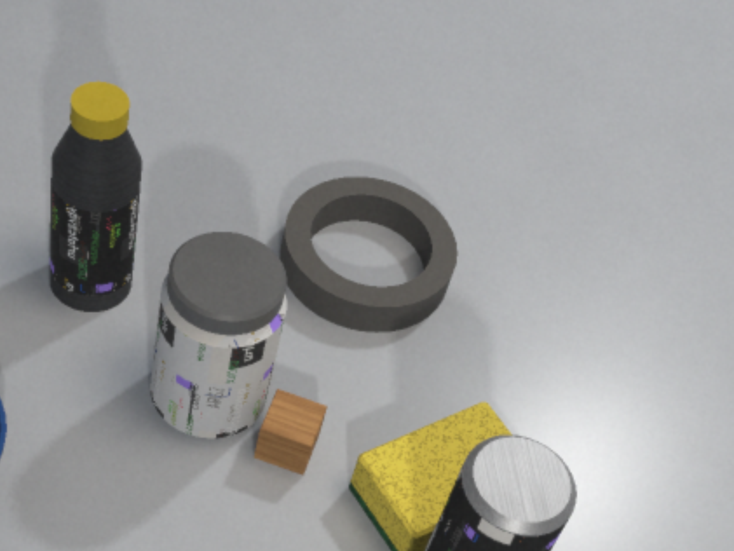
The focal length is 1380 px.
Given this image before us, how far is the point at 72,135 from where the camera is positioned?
0.72 m

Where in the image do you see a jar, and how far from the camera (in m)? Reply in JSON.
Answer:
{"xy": [217, 333], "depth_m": 0.686}

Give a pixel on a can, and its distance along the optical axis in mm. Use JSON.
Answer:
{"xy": [489, 546], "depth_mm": 610}

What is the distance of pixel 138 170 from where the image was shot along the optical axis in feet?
2.43

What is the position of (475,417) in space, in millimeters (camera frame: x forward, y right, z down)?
(759, 60, 78)

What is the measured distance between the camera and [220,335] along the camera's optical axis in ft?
2.26

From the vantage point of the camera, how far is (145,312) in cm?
80.6

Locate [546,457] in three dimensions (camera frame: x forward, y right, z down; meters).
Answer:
(0.623, 0.081, 0.083)

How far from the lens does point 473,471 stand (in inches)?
24.02

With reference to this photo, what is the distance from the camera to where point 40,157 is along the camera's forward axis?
0.87m

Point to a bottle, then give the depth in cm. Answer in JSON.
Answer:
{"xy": [95, 201], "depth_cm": 73.0}

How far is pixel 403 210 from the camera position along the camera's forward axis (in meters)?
0.87

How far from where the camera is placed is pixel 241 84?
3.127ft
